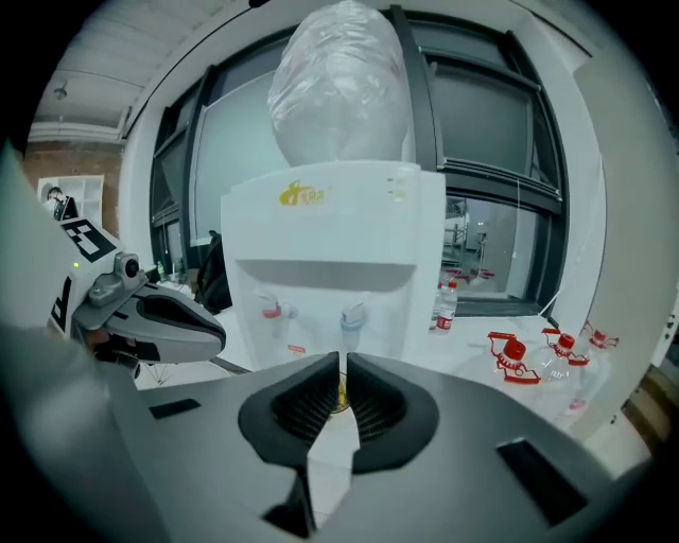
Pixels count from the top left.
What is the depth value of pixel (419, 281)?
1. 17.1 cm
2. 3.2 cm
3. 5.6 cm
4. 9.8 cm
1. 17.1 cm

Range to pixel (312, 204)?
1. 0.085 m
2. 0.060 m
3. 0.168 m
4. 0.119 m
3. 0.168 m

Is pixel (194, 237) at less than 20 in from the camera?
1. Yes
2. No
2. No

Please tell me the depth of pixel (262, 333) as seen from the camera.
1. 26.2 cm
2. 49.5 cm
1. 26.2 cm

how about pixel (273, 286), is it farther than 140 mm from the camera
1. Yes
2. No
1. Yes

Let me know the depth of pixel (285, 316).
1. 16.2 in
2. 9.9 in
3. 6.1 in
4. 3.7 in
2. 9.9 in

